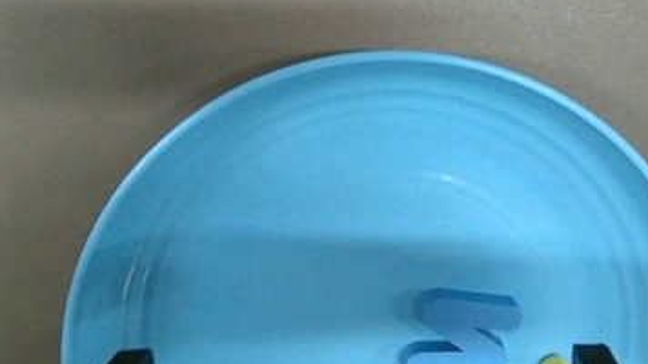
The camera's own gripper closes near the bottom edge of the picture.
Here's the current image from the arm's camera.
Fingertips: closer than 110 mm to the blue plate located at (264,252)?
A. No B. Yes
B.
